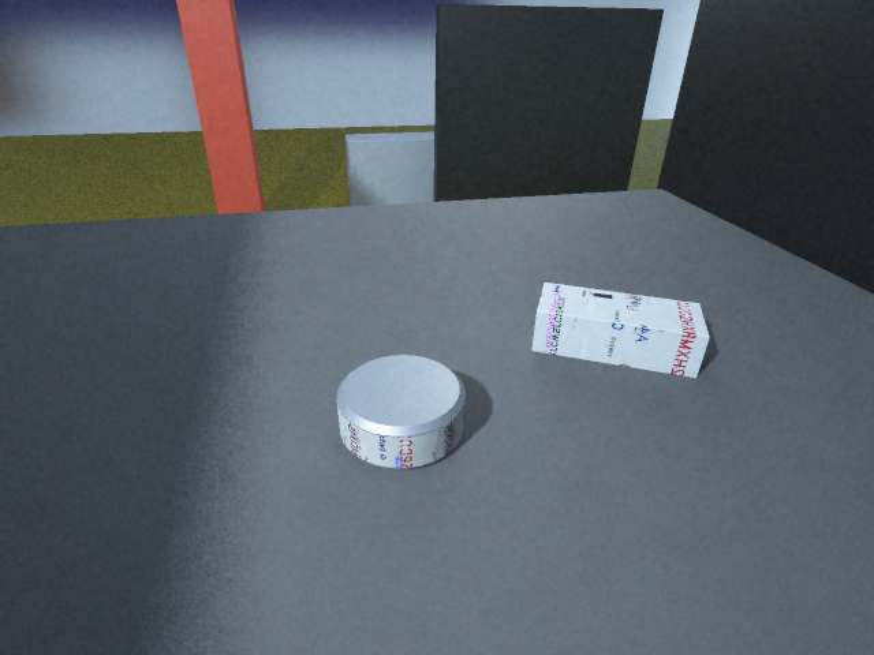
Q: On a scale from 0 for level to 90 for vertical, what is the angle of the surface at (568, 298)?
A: 0 degrees
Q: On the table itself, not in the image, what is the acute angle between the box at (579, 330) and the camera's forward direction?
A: 75 degrees
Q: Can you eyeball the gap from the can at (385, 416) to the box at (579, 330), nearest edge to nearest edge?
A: 102 mm
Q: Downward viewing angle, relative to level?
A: 31 degrees
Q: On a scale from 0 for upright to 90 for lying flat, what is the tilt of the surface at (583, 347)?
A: 0 degrees
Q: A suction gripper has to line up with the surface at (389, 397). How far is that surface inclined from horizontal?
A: 0 degrees
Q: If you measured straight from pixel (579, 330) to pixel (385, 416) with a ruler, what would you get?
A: 189 mm
